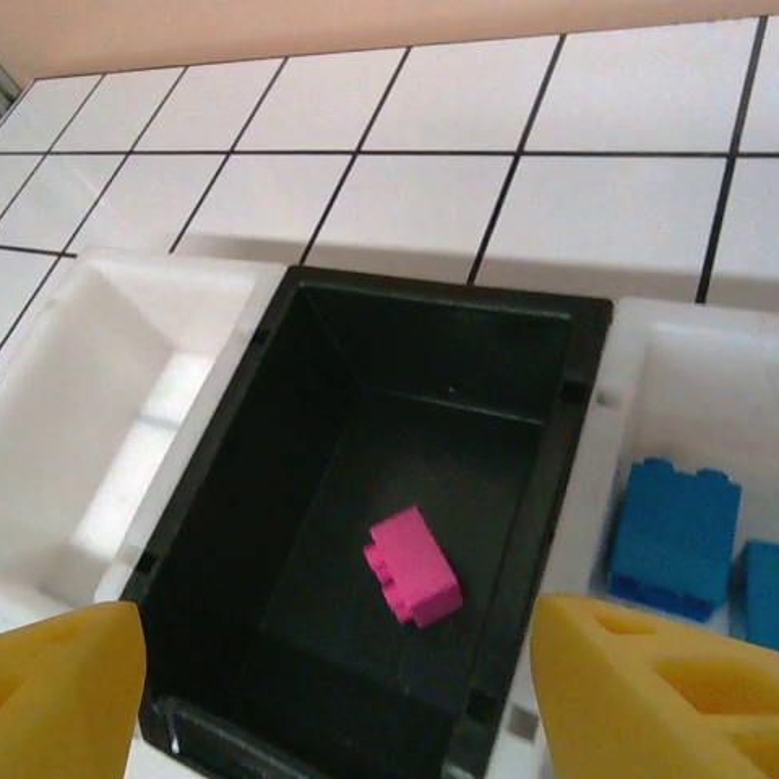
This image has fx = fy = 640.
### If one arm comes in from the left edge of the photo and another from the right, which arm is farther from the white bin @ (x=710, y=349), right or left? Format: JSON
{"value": "left"}

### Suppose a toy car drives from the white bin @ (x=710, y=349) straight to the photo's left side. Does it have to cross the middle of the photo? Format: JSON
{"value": "yes"}

